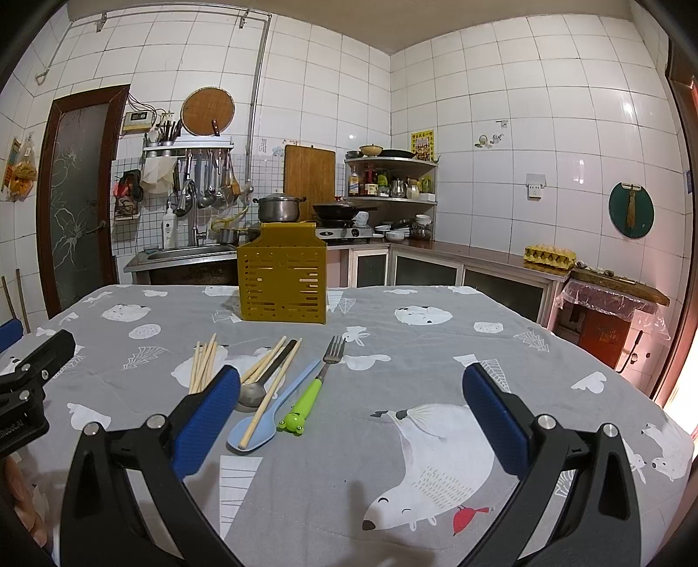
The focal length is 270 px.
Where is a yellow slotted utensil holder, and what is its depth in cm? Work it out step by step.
Pixel: (284, 276)
Edge pixels: (237, 273), (326, 273)
Apparent size = 326 − 237 = 89 px
Actual size ≈ 15.1 cm
Depth = focal length × actual size ÷ apparent size = 270 × 15.1 ÷ 89 = 45.8 cm
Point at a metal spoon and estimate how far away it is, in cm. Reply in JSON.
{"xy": [258, 391], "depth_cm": 24.9}
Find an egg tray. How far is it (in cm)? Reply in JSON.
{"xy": [550, 254], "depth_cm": 115.5}
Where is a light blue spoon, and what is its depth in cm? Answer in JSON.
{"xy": [268, 415], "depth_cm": 22.2}
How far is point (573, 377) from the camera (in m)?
0.26
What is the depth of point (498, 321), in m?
0.47
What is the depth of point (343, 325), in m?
0.44
